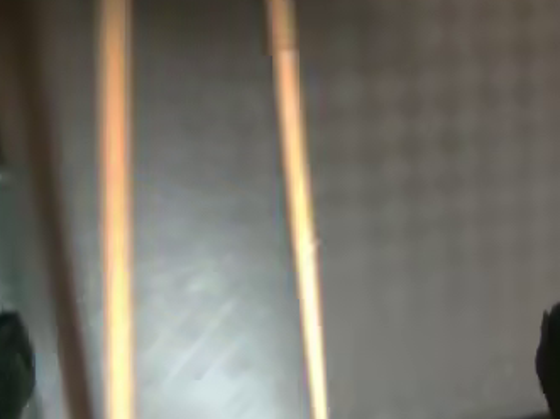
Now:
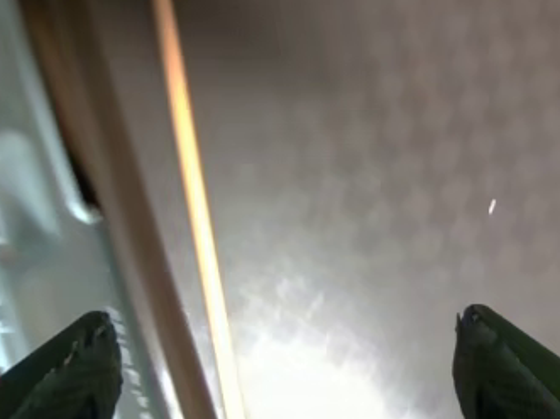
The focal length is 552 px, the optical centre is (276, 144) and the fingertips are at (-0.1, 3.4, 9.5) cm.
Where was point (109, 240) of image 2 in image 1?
[3, 211]
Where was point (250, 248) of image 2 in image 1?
[164, 236]
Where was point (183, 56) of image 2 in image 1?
out of view
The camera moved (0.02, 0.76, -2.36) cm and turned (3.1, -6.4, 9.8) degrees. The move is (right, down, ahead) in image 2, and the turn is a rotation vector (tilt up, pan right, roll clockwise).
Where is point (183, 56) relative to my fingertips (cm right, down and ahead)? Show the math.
Match in image 1: out of view, so can't triangulate
Depth: about 22.1 cm
Right of the camera = (x - centre x) * depth / focal length = (183 - 276) * 22.1 / 552 = -3.7 cm
Down from the camera = (y - centre y) * depth / focal length = (56 - 144) * 22.1 / 552 = -3.5 cm
From the fingertips = (right, down, depth) - fingertips = (-3.7, -3.5, 22.1) - (-0.1, 3.4, 9.5) = (-3.6, -6.9, 12.6) cm
Would closing now pinch that exact spot? no
